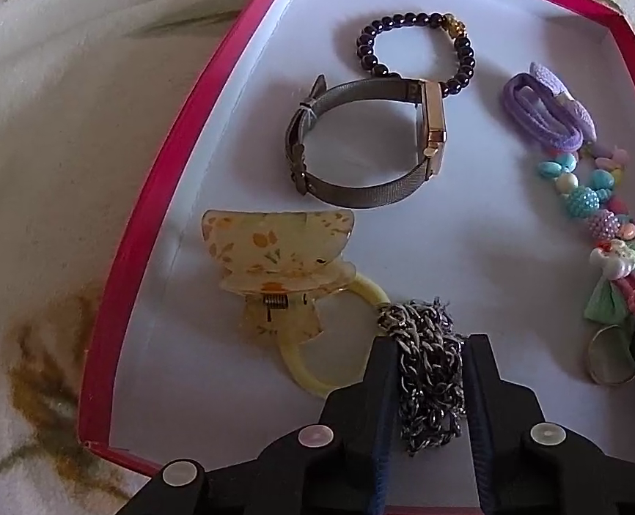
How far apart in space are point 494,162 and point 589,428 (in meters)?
0.114

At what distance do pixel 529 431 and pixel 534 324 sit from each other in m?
0.080

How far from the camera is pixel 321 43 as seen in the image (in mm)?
199

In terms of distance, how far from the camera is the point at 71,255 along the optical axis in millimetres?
146

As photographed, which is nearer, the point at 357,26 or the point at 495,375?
the point at 495,375

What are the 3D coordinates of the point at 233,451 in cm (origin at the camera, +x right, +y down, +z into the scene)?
(-2.6, 5.4, 11.9)

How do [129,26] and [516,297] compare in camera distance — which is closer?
[516,297]

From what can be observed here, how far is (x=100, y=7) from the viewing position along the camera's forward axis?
225 mm

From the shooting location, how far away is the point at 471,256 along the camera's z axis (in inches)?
6.06

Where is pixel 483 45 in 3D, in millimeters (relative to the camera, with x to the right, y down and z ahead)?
(86, -116, 215)

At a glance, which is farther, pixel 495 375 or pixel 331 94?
pixel 331 94

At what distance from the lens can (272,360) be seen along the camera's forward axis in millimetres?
131

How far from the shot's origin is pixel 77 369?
126 mm

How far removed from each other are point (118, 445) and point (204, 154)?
0.328ft

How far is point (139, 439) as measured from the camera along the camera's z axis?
115 mm

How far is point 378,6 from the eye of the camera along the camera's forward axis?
21.9 cm

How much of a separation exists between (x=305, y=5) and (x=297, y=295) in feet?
0.555

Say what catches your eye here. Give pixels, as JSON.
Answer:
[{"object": "silver chain", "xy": [430, 376]}]
